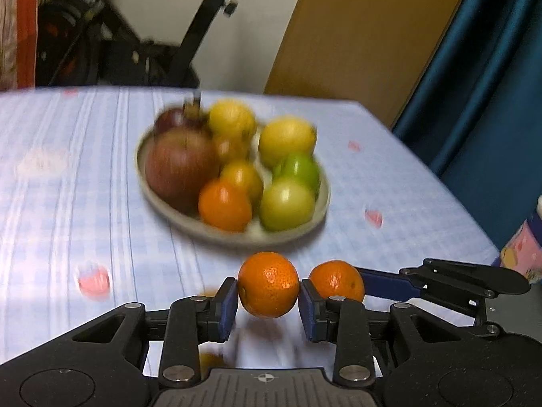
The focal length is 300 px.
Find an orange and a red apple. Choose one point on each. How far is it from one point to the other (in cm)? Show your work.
Orange: pixel (268, 280), depth ≈ 14.6 cm
Red apple: pixel (182, 161), depth ≈ 21.3 cm
Offset in the image plane ≈ 9.6 cm
Depth offset = 21.3 − 14.6 = 6.7 cm
Straight-line distance = √(offset in the image plane² + depth offset²) = √(9.6² + 6.7²) = 11.7 cm
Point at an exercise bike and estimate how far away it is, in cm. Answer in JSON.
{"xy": [86, 44], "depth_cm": 77.5}
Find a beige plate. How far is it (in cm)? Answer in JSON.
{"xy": [255, 237], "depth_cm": 22.9}
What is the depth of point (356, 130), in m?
0.488
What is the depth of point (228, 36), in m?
1.041
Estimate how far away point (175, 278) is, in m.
0.203
